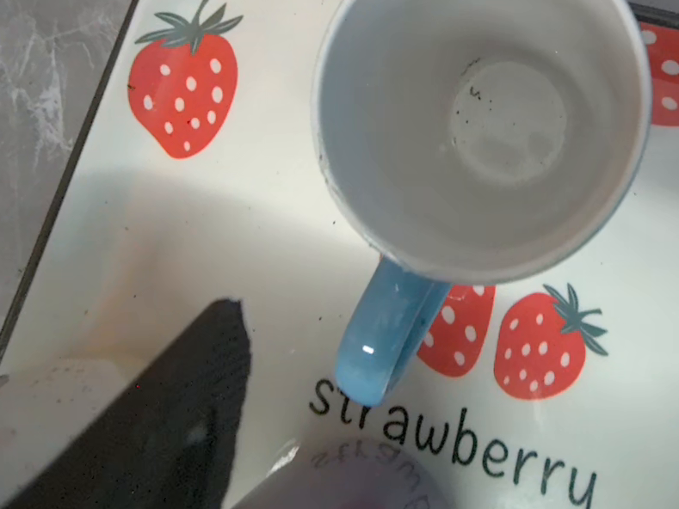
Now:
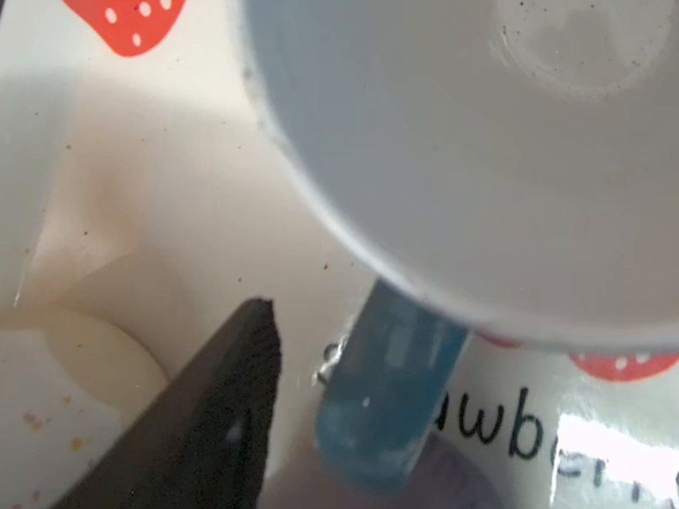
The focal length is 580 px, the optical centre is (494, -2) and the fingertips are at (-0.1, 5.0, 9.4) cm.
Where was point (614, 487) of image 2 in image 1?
[528, 484]
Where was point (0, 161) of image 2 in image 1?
[72, 240]
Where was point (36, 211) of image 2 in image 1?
[96, 279]
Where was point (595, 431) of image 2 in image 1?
[515, 440]
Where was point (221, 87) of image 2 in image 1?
[249, 180]
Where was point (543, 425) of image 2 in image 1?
[477, 437]
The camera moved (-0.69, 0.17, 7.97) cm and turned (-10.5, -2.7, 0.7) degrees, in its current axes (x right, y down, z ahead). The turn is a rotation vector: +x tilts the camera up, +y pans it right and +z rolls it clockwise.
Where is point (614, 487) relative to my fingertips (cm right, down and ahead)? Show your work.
In image 1: (528, 484)
Lens distortion: small
With the camera's turn undone = (528, 484) rotated by (10.5, 2.7, -0.7) degrees = (555, 326)
Shift in y = 326 − 487 = -161 px
Pixels from centre = 326 − (-2) = 328 px
Depth = (focal length × move down − pixels from centre × move ahead) ÷ shift = (580 × 0.17 − 328 × 7.97) ÷ (-161) = (98.6 − 2614.16) ÷ (-161) = -2515.56 ÷ (-161) = 15.6 cm
Right of the camera ≈ 3.3 cm
Down from the camera ≈ 12.4 cm
Offset = (right, down, depth) − fingertips = (3.3, 12.4, 15.6) − (-0.1, 5.0, 9.4) = (3.4, 7.4, 6.2) cm
Between the fingers? no
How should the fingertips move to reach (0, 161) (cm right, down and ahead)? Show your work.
In image 1: (72, 240)
Lens distortion: small
With the camera's turn undone = (72, 240) rotated by (10.5, 2.7, -0.7) degrees = (136, 122)
Shift in x = 136 − 0 = 136 px
Pixels from centre = 136 − 494 = -358 px
Depth = (focal length × move right − pixels from centre × move ahead) ÷ shift = (580 × (-0.69) − (-358) × 7.97) ÷ 136 = (-400.2 − (-2853.26)) ÷ 136 = 2453.06 ÷ 136 = 18.0 cm
Right of the camera ≈ -15.3 cm
Down from the camera ≈ 4.7 cm
Offset = (right, down, depth) − fingertips = (-15.3, 4.7, 18.0) − (-0.1, 5.0, 9.4) = (-15.2, -0.3, 8.6) cm
Between the fingers? no
